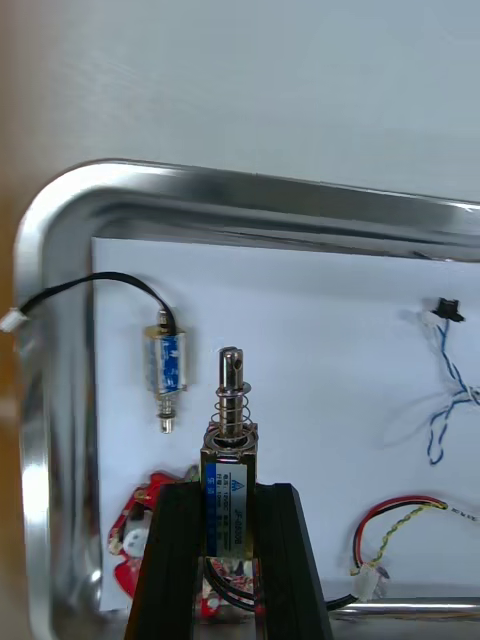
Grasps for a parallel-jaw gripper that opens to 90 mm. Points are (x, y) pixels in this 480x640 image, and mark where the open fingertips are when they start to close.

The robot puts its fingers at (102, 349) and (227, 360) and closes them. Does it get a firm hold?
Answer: Yes

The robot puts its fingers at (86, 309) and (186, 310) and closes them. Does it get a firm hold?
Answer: No

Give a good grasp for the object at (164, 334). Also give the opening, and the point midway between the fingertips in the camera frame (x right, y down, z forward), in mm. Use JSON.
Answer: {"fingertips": [[119, 369], [211, 364]], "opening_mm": 43, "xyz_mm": [-30, 26, 184]}

